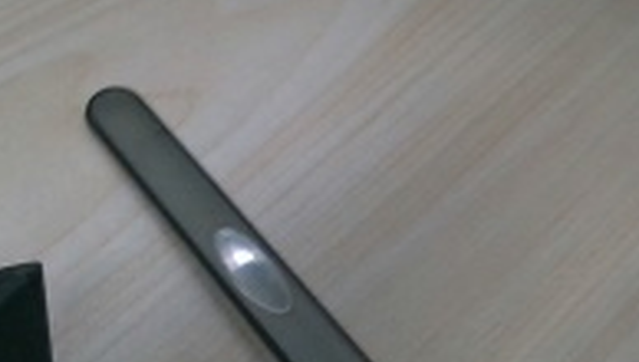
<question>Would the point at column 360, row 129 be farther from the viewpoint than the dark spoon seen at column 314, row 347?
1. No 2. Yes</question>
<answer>2. Yes</answer>
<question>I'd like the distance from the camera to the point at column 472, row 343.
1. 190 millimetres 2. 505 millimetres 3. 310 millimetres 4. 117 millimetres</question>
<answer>4. 117 millimetres</answer>
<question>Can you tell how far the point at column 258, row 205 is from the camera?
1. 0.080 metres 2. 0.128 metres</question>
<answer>2. 0.128 metres</answer>
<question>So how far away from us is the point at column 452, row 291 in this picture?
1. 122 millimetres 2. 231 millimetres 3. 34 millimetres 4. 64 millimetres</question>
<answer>1. 122 millimetres</answer>
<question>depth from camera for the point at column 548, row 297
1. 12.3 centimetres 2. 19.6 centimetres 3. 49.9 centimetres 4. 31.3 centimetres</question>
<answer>1. 12.3 centimetres</answer>
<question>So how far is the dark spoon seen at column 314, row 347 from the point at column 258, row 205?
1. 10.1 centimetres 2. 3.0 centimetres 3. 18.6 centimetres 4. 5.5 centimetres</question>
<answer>2. 3.0 centimetres</answer>
